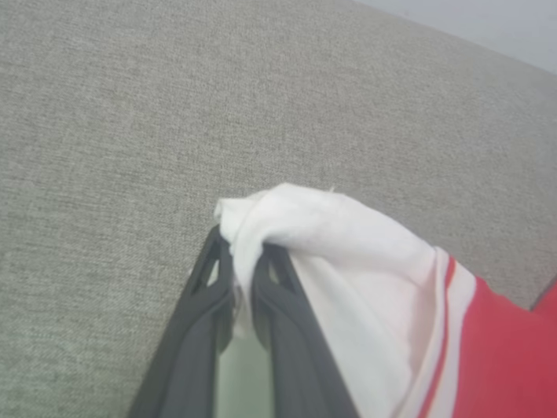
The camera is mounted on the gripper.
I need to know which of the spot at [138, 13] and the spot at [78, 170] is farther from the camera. The spot at [138, 13]
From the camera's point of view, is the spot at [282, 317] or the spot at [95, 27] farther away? The spot at [95, 27]
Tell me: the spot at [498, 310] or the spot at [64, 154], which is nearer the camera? The spot at [64, 154]
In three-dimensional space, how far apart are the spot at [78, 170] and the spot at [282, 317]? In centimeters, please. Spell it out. Thirteen centimetres
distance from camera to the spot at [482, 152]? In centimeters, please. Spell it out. Twenty-six centimetres
